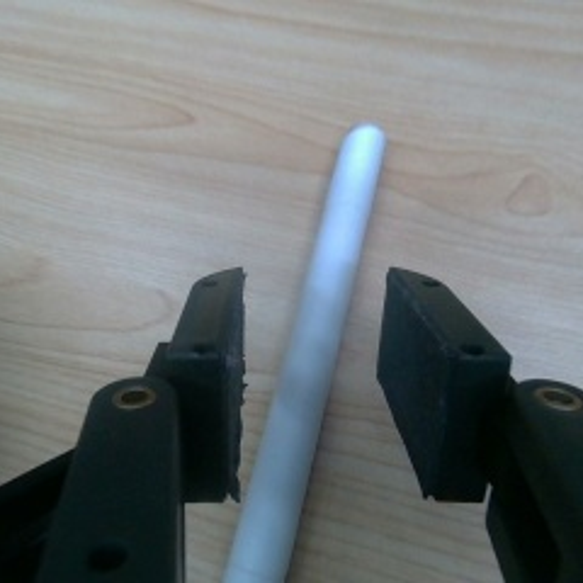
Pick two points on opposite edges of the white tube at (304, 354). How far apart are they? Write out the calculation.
Physical span ≈ 1.2 cm
Edge pixels: (287, 350), (334, 362)
Span in pixels = √((334 − 287)² + (362 − 350)²) = 49 px
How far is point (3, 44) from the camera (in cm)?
19.2
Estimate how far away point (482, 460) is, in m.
0.075
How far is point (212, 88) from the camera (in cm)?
17.5
